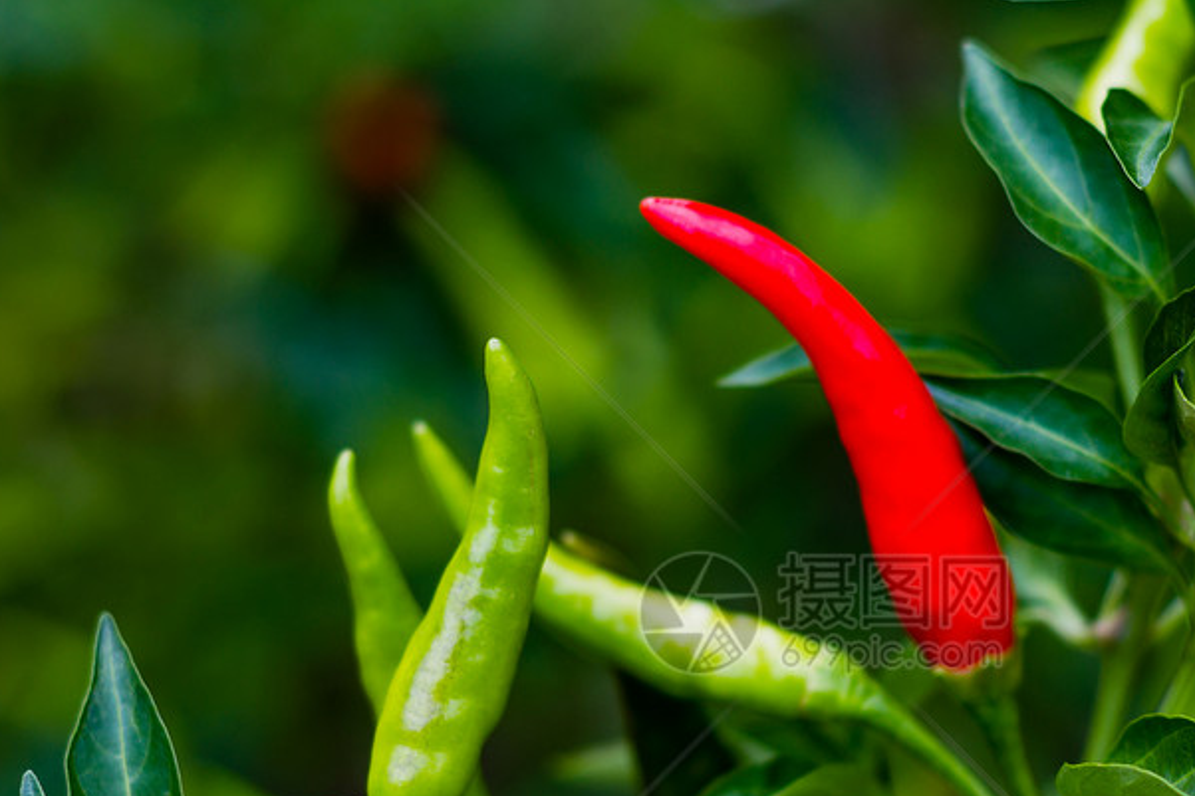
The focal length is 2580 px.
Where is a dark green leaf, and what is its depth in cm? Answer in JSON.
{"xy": [122, 779], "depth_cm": 20.9}
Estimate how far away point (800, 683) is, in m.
0.221
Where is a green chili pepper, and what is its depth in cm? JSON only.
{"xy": [457, 675], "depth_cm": 20.8}
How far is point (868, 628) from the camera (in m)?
0.252
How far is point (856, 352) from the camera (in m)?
0.216
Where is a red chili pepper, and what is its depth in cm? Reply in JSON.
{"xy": [874, 437], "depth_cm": 21.9}
